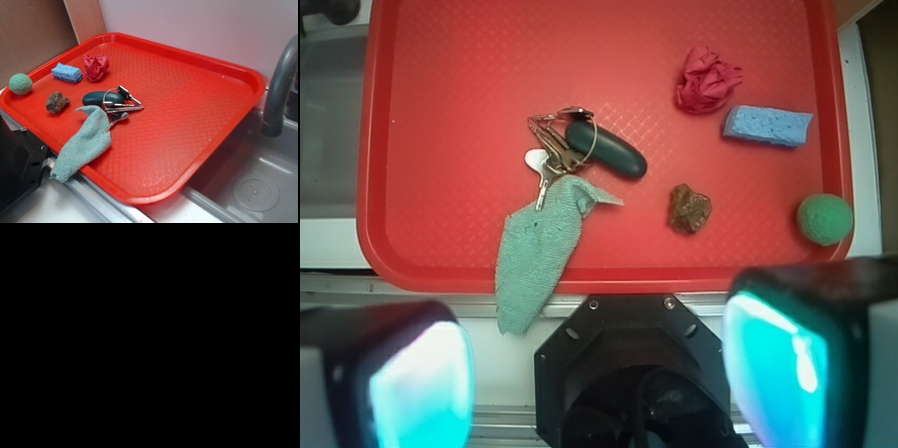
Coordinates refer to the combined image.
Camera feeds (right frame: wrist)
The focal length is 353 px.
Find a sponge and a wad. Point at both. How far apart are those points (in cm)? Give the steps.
Sponge: at (767, 126), depth: about 27.6 cm
Wad: at (706, 80), depth: about 27.7 cm
Difference in the image plane: about 6.1 cm
Depth difference = 27.7 - 27.6 = 0.1 cm
Total distance = sqrt(difference in the image plane^2 + depth difference^2) = sqrt(6.1^2 + 0.1^2) = 6.1 cm
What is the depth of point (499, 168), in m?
0.284
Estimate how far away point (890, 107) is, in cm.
28.2
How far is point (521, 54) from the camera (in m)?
0.292
